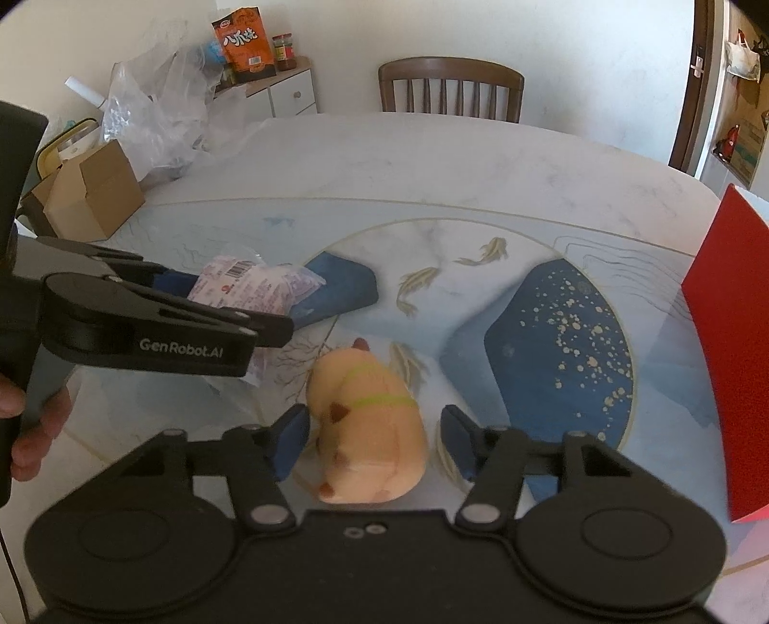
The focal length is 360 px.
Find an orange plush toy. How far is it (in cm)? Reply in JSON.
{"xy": [372, 443], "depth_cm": 11.4}
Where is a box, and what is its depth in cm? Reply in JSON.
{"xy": [92, 196], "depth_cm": 30.7}
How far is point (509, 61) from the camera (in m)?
0.831
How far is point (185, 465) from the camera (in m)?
0.068
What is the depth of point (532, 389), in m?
0.186
